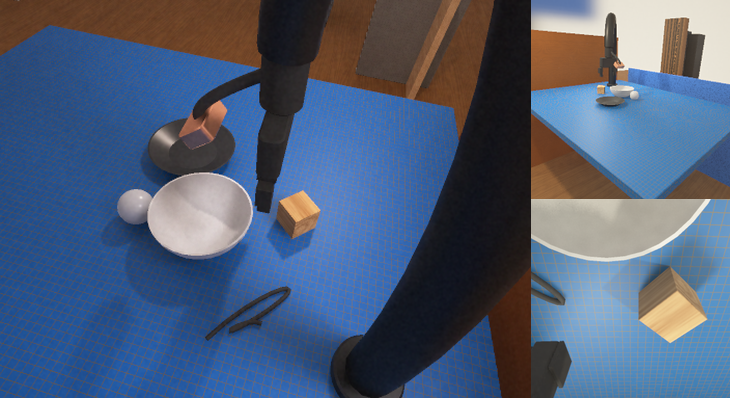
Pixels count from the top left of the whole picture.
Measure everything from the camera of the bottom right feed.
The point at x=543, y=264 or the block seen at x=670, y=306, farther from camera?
The point at x=543, y=264.
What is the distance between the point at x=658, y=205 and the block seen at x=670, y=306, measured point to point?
8.7 cm.
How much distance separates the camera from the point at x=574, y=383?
34.7 cm.
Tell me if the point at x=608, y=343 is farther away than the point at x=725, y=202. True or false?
True.
